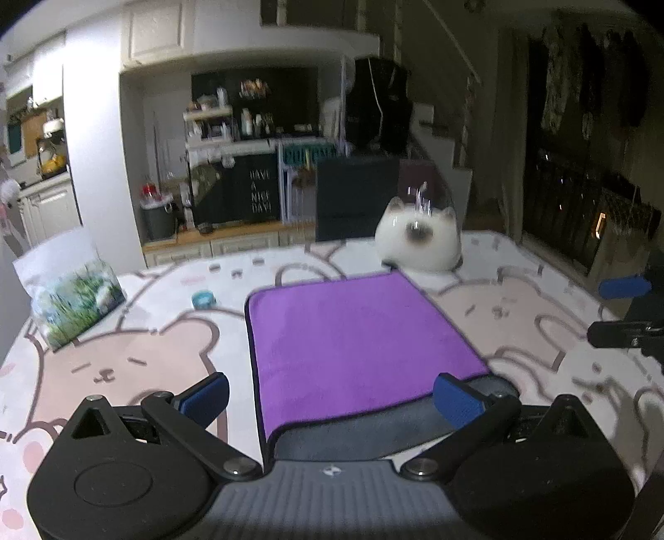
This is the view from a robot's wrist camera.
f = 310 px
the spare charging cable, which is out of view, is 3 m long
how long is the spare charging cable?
3 m
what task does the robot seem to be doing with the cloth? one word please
folding
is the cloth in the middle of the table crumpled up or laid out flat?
laid out flat
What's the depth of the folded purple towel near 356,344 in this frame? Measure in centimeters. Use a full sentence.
In camera coordinates, the folded purple towel near 356,344 has a depth of 40.8 cm.
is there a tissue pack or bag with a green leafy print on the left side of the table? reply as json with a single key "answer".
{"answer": "yes"}
